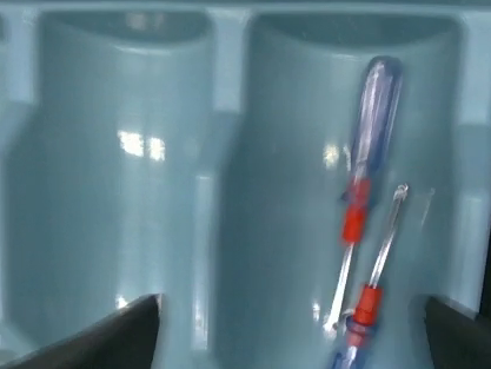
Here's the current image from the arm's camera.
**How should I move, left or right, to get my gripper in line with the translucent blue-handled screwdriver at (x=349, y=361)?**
Right, as far as I can tell.

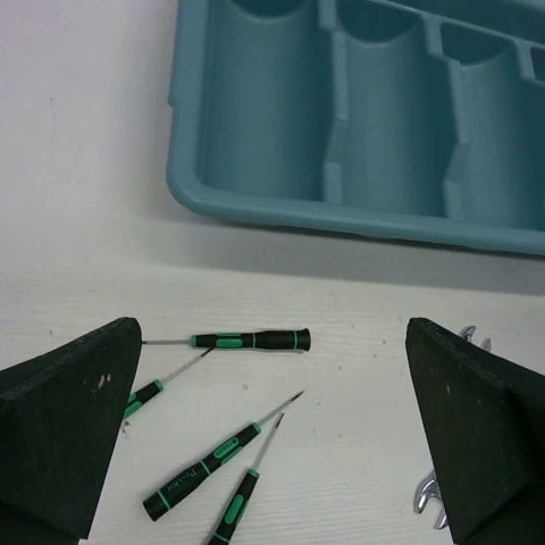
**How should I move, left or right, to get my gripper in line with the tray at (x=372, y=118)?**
Right, as far as I can tell.

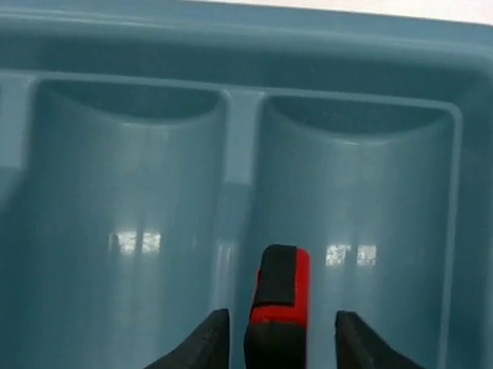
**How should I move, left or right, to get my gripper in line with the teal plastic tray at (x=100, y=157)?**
Left, as far as I can tell.

